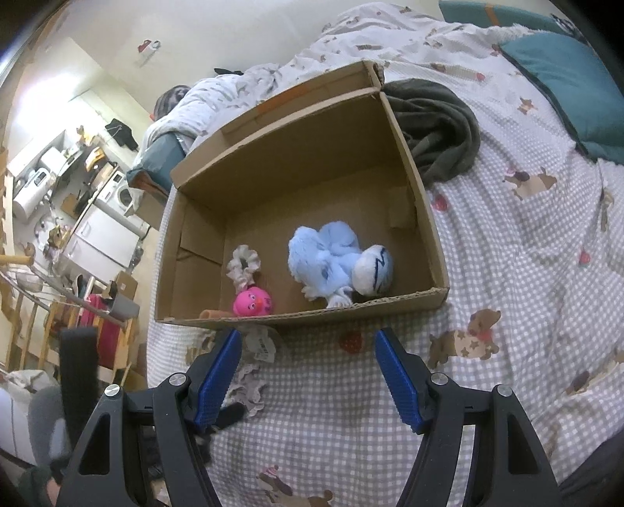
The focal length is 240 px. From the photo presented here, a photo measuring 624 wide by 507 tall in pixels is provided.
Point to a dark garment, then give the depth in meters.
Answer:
(436, 129), 0.231 meters

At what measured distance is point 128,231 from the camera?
220.3cm

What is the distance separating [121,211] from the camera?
2.094m

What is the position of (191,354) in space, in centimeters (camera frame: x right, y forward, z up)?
(-16.7, 29.3, -11.8)

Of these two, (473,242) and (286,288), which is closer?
(473,242)

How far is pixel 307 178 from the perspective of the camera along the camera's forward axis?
0.285m

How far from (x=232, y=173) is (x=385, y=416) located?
11.72 inches

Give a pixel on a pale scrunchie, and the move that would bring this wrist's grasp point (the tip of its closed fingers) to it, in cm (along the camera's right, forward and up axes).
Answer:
(244, 264), offset (-8.6, 17.2, 4.4)

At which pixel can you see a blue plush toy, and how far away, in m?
(332,261), 0.194 m

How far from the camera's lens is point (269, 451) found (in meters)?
0.170

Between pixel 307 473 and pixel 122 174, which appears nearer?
pixel 307 473

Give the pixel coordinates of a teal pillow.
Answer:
(566,82)

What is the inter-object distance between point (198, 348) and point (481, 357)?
324 millimetres

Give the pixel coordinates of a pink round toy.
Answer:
(253,303)

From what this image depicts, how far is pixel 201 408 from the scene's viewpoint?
65 millimetres

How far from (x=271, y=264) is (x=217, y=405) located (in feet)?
0.740

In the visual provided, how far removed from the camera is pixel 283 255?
289mm

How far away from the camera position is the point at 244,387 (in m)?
0.219

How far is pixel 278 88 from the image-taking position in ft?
2.693

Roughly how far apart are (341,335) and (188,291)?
19.8cm

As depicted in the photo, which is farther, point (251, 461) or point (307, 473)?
point (251, 461)

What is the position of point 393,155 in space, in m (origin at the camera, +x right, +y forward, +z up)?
(0.095, 0.240, 0.132)
